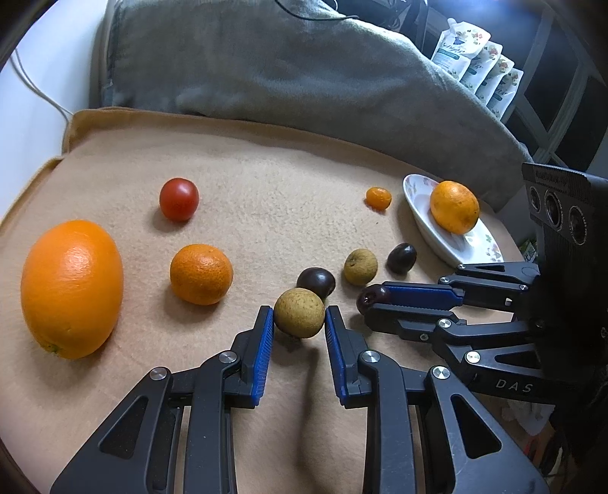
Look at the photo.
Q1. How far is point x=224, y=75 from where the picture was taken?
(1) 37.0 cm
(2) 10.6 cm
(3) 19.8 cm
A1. (3) 19.8 cm

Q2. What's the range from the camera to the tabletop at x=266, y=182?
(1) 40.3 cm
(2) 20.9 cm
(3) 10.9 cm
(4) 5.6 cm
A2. (2) 20.9 cm

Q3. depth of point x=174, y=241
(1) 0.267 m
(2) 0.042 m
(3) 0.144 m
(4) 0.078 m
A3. (3) 0.144 m

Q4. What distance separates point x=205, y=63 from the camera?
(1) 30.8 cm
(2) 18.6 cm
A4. (2) 18.6 cm

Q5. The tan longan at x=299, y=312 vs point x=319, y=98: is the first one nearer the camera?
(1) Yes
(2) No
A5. (1) Yes

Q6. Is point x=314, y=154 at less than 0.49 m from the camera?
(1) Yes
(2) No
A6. (1) Yes

